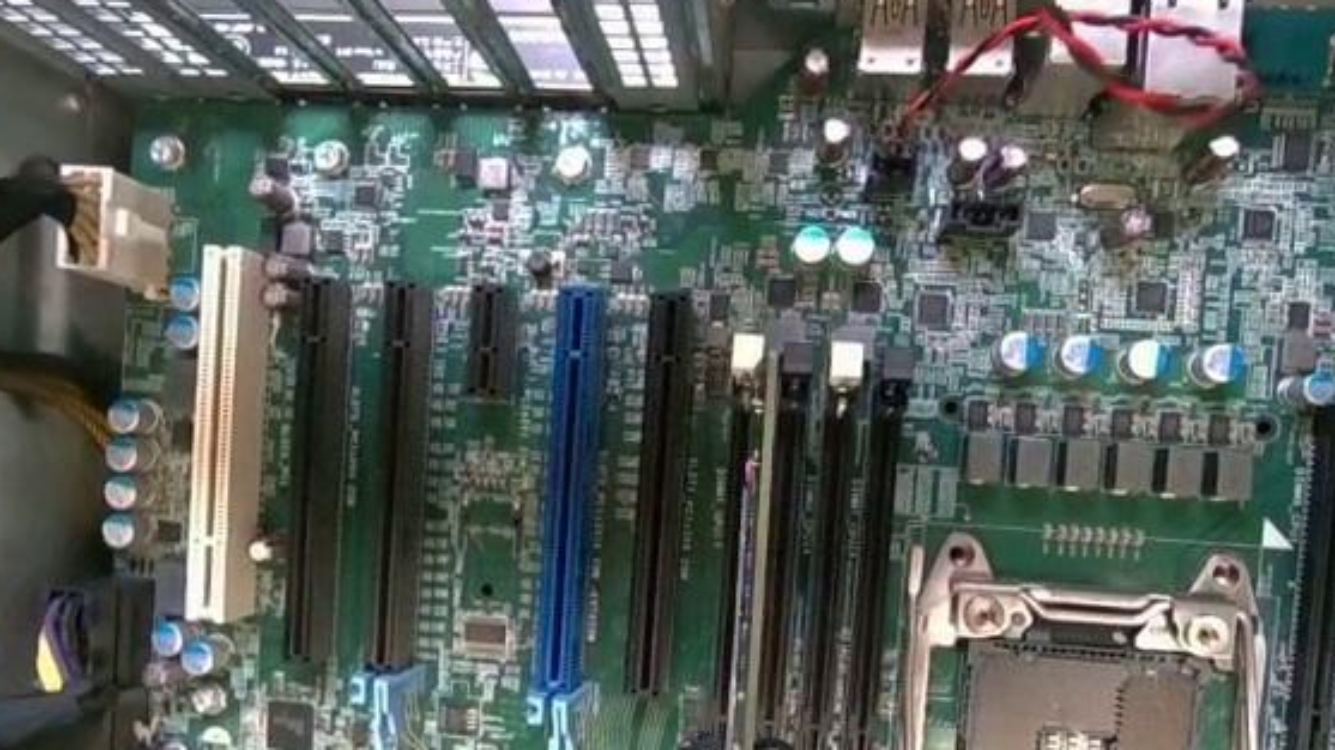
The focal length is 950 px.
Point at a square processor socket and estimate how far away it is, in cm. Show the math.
Location: (1091, 741)
Opposite edges: (905, 722), (1254, 749)
Size in the image = sqrt((1254 - 905)**2 + (749 - 722)**2) = 350 px
Real size ~ 7.5 cm
Depth = focal length * real size / size in the image = 950 * 7.5 / 350 = 20.4 cm
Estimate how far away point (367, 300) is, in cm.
22.3
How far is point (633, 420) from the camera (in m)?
0.217
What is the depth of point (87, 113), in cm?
22.2
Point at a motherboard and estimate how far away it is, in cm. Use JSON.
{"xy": [480, 537], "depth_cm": 22.3}
